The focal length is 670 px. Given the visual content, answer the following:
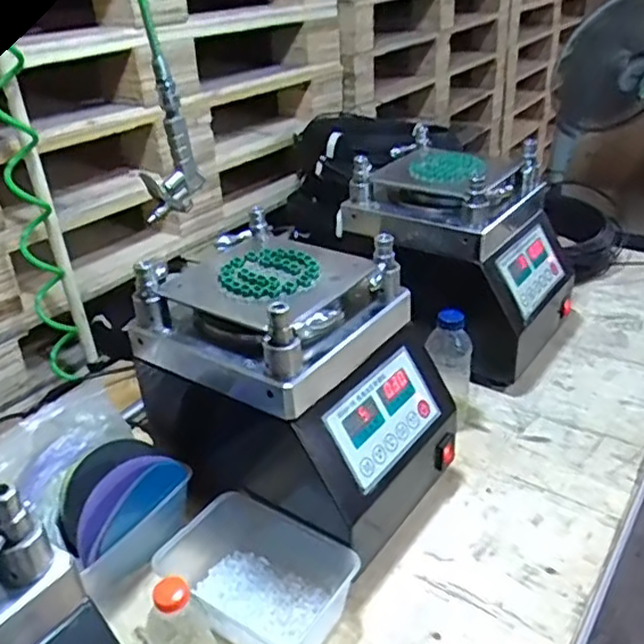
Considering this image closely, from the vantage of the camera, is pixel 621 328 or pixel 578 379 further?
pixel 621 328

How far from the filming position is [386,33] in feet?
7.342

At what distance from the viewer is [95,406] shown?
2.512 ft

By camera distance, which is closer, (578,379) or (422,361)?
(422,361)

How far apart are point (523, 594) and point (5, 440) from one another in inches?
21.47

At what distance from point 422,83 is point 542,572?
1.872 metres

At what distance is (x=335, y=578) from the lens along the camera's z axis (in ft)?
2.214

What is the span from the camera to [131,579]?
69.7 cm

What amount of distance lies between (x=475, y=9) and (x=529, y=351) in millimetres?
1937

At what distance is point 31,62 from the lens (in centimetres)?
112.4

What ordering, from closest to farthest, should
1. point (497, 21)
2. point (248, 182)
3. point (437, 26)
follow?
point (248, 182) < point (437, 26) < point (497, 21)

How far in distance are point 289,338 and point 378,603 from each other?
0.951ft

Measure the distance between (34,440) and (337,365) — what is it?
32.7cm

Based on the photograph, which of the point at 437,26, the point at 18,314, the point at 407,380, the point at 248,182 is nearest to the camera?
the point at 407,380

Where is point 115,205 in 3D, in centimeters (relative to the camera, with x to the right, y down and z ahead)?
(-36.1, -20.4, 117.6)

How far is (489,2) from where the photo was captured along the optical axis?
99.78 inches

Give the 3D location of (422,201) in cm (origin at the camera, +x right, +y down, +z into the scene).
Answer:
(14.5, -17.2, 96.5)

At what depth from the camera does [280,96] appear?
161.2 centimetres

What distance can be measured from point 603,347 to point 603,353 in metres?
0.019

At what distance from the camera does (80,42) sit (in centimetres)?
113.2

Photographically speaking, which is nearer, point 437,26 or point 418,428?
point 418,428

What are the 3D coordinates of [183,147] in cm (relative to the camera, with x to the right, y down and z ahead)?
(-16.8, -21.2, 81.6)

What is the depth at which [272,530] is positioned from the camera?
27.24 inches
